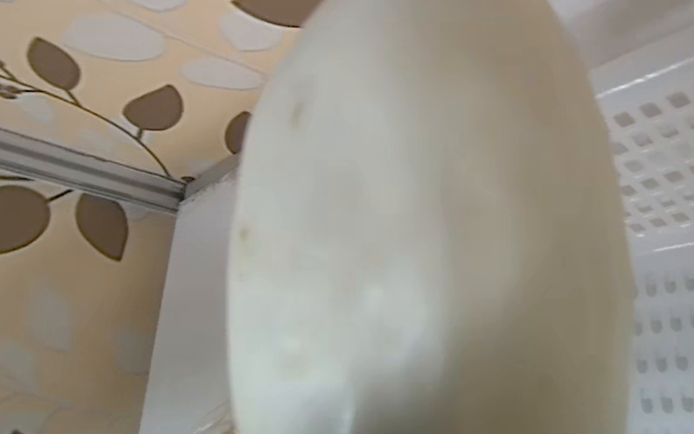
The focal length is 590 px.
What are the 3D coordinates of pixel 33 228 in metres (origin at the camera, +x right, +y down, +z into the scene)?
(-0.356, 0.006, 0.757)

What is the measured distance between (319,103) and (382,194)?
0.013m

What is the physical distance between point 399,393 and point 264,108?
3.5cm

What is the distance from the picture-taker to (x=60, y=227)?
0.776m

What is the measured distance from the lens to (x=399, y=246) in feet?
0.204

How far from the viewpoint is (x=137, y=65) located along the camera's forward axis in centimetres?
57.8

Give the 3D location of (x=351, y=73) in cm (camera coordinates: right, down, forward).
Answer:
(0.1, -1.5, 6.5)

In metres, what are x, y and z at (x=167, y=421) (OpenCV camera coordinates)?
(-0.173, 0.188, 0.660)

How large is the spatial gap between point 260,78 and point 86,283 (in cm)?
35.9

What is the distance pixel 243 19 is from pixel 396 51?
47.2 cm

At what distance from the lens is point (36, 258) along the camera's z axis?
0.753 meters

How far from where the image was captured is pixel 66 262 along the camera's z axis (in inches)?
30.40

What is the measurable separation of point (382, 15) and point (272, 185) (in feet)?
0.072

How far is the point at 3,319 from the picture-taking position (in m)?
0.723

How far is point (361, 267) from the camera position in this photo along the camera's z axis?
0.064m

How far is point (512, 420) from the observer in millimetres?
61

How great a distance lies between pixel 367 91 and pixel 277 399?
0.110 feet

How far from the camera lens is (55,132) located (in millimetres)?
726
